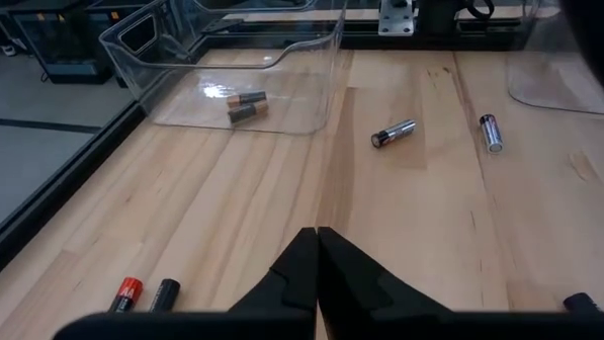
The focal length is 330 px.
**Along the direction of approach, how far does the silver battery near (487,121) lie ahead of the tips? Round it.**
9 in.

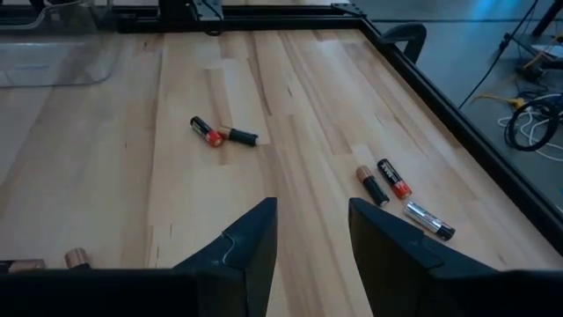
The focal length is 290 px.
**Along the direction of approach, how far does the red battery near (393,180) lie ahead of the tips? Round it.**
7 in.

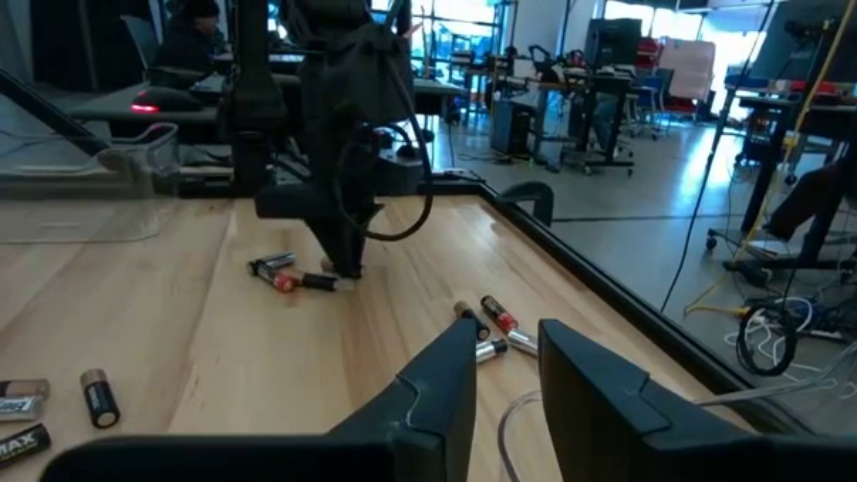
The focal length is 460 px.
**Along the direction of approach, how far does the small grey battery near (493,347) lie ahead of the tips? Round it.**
9 in.

